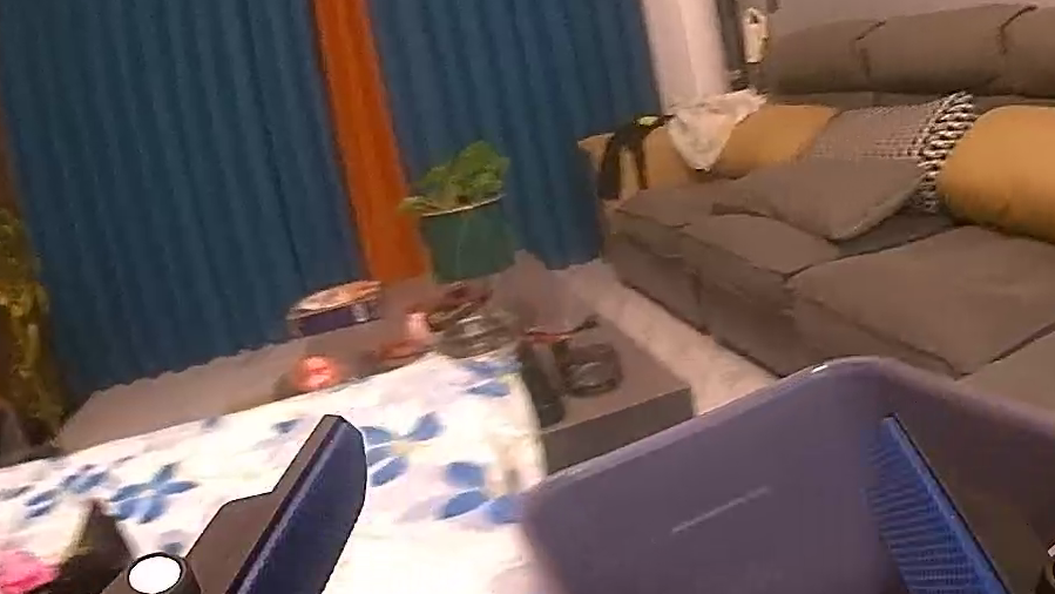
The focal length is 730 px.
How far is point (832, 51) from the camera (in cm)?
257.4
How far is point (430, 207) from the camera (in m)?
1.534
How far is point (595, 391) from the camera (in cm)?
118.9
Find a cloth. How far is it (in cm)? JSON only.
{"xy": [697, 126], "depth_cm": 284.4}
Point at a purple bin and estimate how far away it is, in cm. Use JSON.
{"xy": [677, 539], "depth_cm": 40.7}
